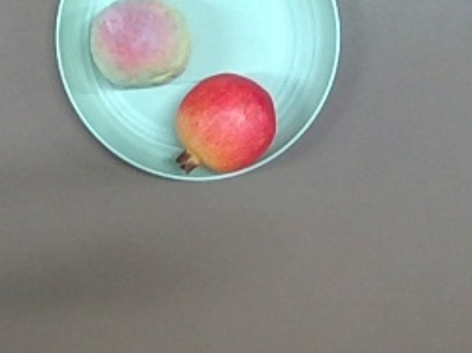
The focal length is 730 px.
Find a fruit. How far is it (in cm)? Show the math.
Location: (227, 114)
Opposite edges: (176, 123), (274, 123)
Size in pixels = 274 - 176 = 98 px
Physical size ≈ 7.4 cm
Distance from the camera = focal length × physical size / size in pixels = 730 × 7.4 / 98 = 55.1 cm
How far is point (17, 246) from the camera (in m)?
0.630
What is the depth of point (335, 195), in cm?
61.7
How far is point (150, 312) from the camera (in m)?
0.636
